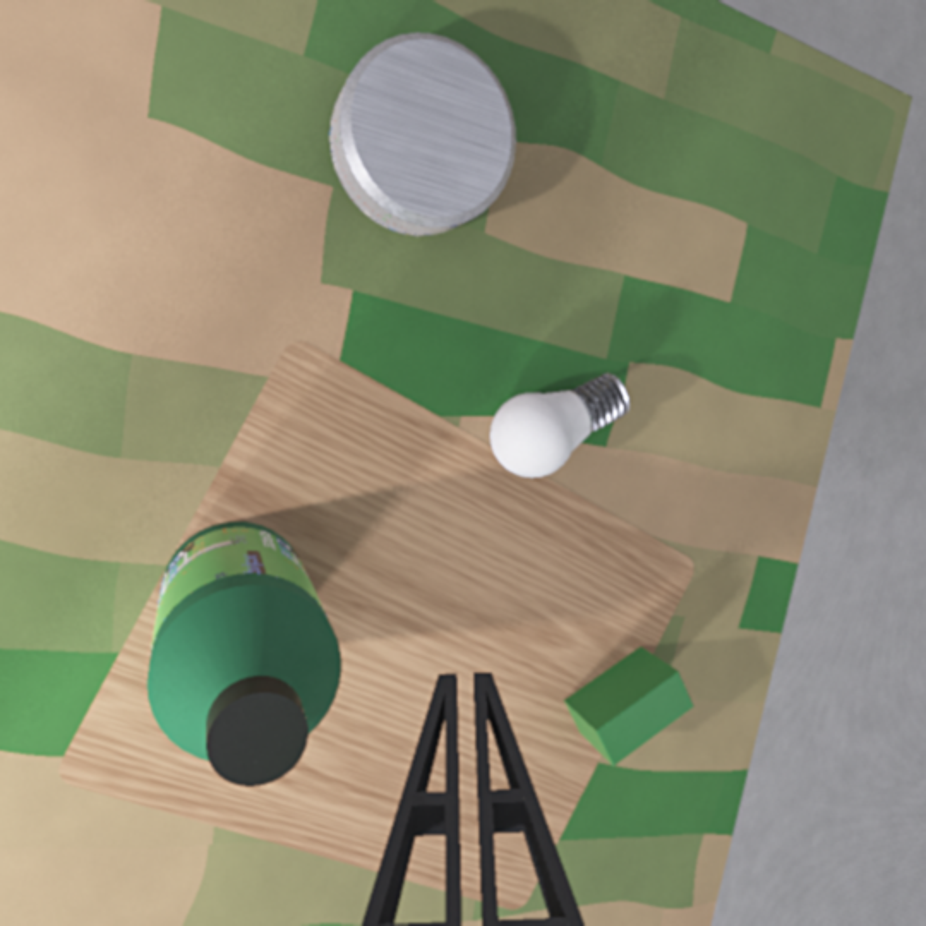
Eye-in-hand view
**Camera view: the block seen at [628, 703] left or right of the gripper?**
right

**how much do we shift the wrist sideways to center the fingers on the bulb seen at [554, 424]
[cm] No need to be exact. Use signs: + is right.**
+5

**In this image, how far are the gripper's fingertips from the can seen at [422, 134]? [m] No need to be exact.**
0.28

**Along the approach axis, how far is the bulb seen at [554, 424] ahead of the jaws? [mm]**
221

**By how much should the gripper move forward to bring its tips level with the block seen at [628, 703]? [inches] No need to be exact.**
6

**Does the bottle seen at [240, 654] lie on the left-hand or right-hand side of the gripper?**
left

